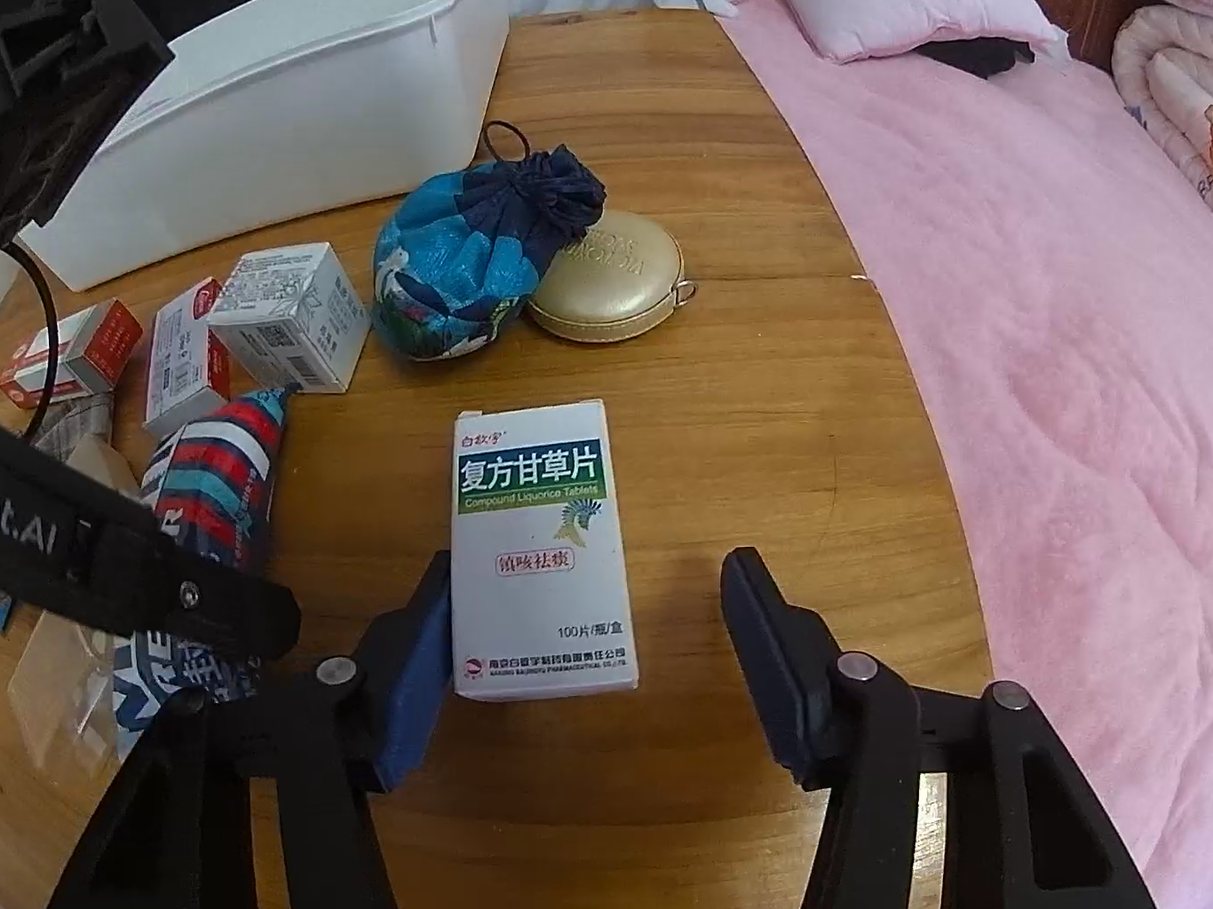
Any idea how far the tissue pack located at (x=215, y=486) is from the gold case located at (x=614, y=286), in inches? 5.1 inches
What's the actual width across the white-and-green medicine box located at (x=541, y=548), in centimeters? 3.5 centimeters
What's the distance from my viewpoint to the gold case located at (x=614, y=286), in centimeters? 16.0 centimeters
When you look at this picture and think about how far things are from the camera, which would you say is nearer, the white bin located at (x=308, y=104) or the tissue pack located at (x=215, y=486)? The tissue pack
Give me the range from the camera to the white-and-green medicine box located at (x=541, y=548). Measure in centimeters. 10.3 centimeters
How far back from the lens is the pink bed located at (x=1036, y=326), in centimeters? 30.4 centimeters
